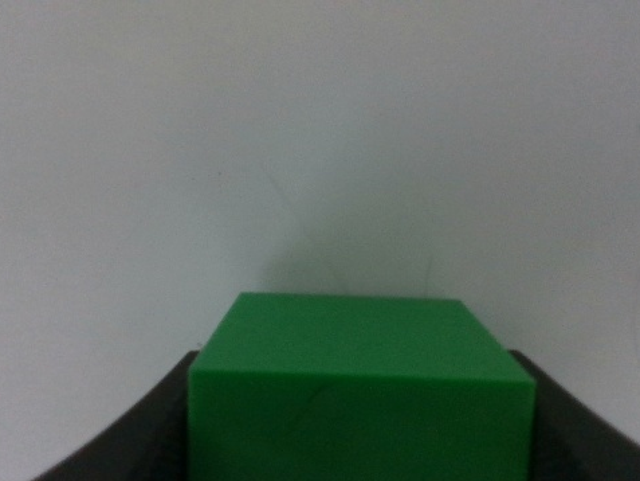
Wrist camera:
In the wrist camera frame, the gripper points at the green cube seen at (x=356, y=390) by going up.
